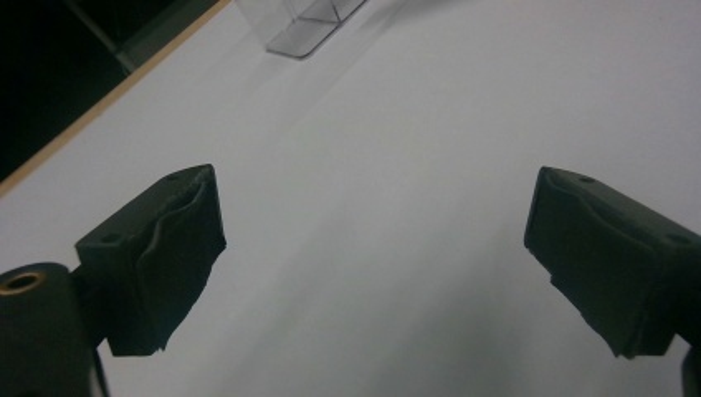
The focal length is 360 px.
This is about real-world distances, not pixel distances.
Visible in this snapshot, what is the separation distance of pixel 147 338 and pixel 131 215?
0.024 m

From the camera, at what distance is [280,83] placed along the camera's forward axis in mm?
266

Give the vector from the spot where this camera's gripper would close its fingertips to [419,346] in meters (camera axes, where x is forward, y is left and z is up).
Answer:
(0.015, -0.014, -0.050)

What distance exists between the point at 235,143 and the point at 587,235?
0.702ft

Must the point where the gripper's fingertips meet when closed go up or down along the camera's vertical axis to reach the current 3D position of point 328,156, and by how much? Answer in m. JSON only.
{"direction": "up", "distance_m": 0.026}

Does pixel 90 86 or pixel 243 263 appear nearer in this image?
pixel 243 263

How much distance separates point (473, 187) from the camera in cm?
15.5

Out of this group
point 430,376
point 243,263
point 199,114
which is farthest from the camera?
point 199,114

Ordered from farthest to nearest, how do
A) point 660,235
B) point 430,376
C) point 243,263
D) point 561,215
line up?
point 243,263, point 430,376, point 561,215, point 660,235

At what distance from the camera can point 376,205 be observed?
0.552 ft

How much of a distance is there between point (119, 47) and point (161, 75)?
1.338 metres

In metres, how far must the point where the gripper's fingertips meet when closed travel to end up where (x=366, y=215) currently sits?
0.056

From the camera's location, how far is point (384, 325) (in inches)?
5.32

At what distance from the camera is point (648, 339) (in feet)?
0.216

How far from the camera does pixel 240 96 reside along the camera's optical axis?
0.905 ft

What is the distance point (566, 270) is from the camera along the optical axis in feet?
0.273

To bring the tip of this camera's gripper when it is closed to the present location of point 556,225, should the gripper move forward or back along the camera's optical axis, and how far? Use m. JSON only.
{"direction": "back", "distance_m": 0.026}

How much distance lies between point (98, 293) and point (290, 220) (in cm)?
12.0

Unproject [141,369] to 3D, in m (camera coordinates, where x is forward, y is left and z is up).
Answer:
(0.162, 0.095, -0.078)

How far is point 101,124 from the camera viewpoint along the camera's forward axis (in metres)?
0.343

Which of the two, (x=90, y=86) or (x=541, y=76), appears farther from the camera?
(x=90, y=86)

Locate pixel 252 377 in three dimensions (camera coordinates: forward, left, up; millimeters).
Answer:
(142, 39, -71)

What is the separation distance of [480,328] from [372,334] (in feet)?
0.127

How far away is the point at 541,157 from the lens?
0.152m

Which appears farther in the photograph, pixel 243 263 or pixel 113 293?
pixel 243 263

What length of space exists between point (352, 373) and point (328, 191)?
0.288 feet

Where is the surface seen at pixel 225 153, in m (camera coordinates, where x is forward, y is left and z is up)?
(0.239, 0.083, 0.031)
